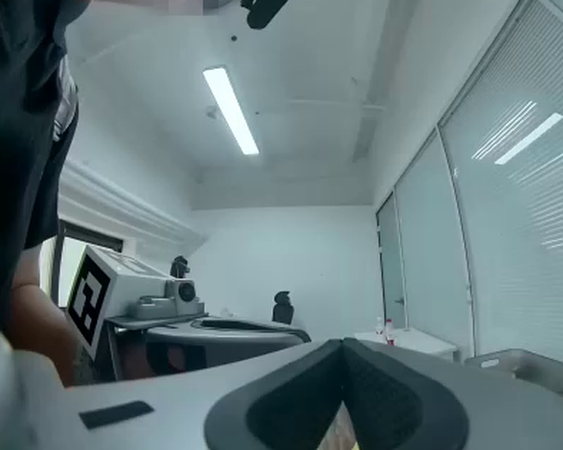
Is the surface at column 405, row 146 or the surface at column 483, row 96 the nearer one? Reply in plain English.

Looking at the surface at column 405, row 146 and the surface at column 483, row 96, the camera sits closer to the surface at column 483, row 96.

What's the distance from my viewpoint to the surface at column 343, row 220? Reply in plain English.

The distance from the camera to the surface at column 343, row 220 comes out to 10.7 feet.

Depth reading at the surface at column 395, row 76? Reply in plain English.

The distance from the camera to the surface at column 395, row 76 comes out to 6.5 feet.

